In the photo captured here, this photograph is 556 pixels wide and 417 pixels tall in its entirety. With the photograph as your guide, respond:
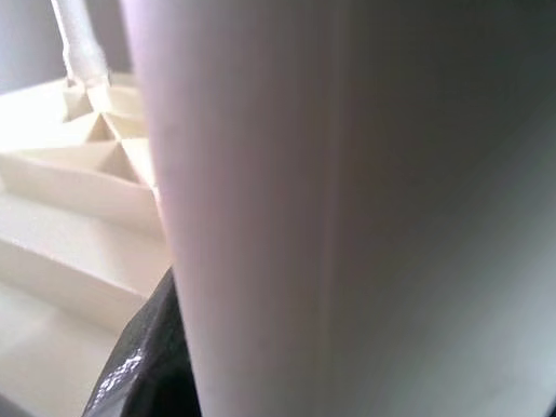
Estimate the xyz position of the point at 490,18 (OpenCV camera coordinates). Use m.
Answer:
(0.020, -0.018, 0.040)

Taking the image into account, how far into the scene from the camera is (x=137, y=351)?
0.204 ft

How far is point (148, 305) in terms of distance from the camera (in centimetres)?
7.0

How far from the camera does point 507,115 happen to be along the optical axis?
0.043 meters

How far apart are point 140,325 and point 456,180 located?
0.049 m

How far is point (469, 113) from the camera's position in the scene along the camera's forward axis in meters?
0.042

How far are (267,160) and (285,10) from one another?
0.051ft

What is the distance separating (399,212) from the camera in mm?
47

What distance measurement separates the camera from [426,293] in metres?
0.052

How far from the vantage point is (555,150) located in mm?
46

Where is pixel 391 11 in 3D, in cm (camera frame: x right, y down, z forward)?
(1.1, -1.8, 4.0)

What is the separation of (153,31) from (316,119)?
2.2 centimetres

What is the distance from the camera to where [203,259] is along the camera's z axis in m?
0.058

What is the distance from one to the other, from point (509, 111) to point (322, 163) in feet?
0.064

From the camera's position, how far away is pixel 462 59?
0.133ft

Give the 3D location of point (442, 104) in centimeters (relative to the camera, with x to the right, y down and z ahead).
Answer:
(1.6, -1.0, 4.2)
